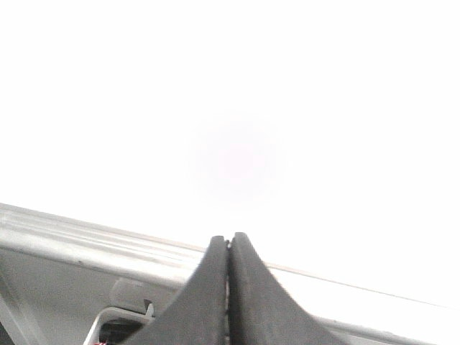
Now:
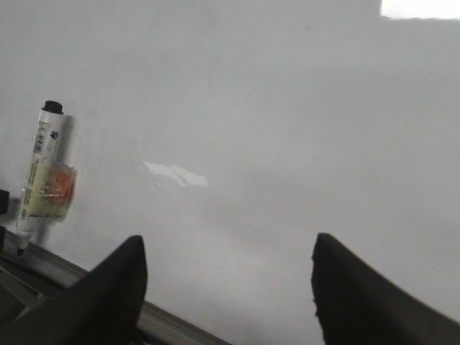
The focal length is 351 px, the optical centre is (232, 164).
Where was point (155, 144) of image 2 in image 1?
out of view
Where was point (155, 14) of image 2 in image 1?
out of view
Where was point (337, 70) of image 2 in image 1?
out of view
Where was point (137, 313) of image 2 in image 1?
on the gripper
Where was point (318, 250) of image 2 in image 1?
on the gripper
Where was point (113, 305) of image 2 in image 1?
on the gripper
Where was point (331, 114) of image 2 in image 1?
out of view
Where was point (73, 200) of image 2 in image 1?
out of view
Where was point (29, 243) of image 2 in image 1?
out of view
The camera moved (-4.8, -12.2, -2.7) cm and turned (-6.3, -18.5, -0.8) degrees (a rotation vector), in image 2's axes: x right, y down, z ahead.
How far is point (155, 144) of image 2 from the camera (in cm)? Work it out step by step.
In image 1: out of view, so can't triangulate
Depth by eye ≈ 26.3 cm
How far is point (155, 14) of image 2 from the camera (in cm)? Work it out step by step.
In image 1: out of view, so can't triangulate
Depth by eye ≈ 26.9 cm
